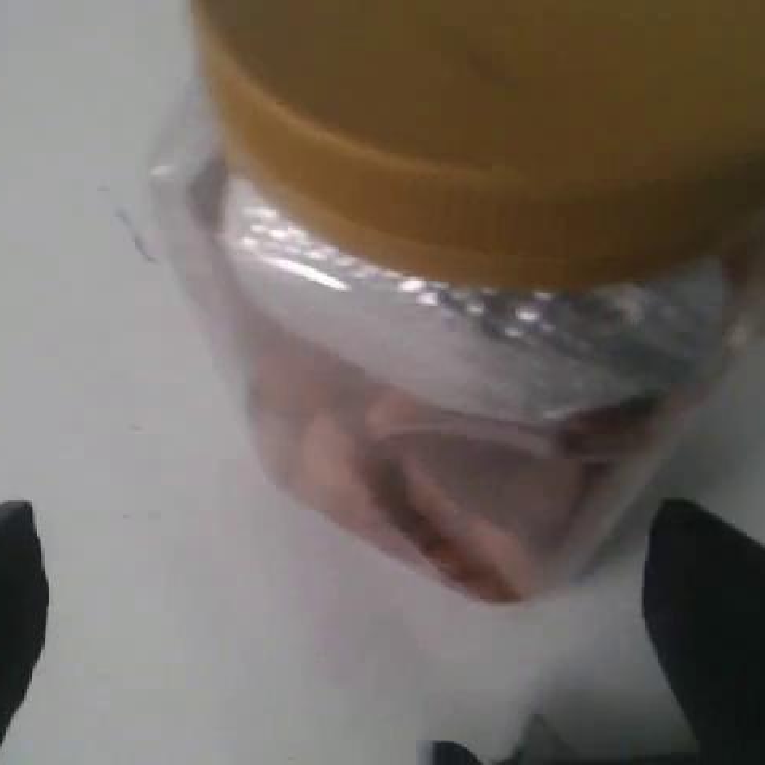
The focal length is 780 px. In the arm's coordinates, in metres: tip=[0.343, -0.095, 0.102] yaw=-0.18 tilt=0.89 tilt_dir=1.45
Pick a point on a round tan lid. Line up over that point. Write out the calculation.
Round tan lid: pixel (501, 144)
Where the gripper would land: (370, 655)
Offset right in the picture ~ 0.019 m
Offset up in the picture ~ 0.021 m
Picture right, in the arm's axes = (cos(yaw), sin(yaw)) = (cos(-0.18), sin(-0.18)) = (0.984, -0.179)
Picture up, in the arm's axes = (-sin(yaw), cos(yaw)) = (0.179, 0.984)
Move = offset right * picture right + offset up * picture up = 0.019 * (0.984, -0.179) + 0.021 * (0.179, 0.984) = (0.022, 0.017) m
Target = tip + move = (0.343, -0.095) + (0.022, 0.017) = (0.365, -0.078) m
Distance to move = sqrt(0.022**2 + 0.017**2) = 0.028 m
Lined up before moving (within 0.02 m)? 0.028 >= 0.02, so no
